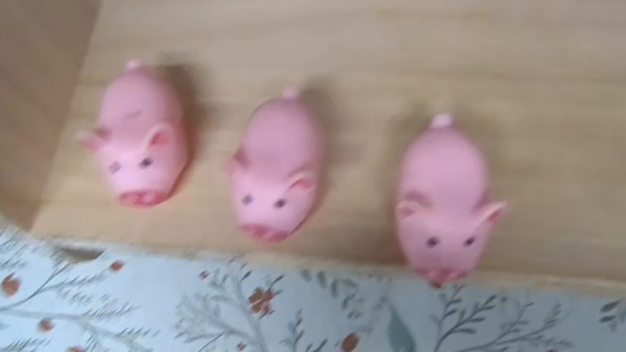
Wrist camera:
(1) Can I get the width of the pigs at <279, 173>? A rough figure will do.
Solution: 30 mm
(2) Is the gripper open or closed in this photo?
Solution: No gripper is visible in the photo, so it can't be told whether it is open or closed.
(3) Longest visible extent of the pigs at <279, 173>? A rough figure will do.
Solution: 46 mm
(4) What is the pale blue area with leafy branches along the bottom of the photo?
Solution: It is a pale blue surface with a botanical print, like patterned fabric or paper.
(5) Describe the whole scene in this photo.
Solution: Three pink toy pigs sit in a row on a light wooden surface, all facing toward the bottom of the photo. Below them is a pale blue surface patterned with leafy branches and reddish-brown flowers or berries. The picture is slightly blurry.
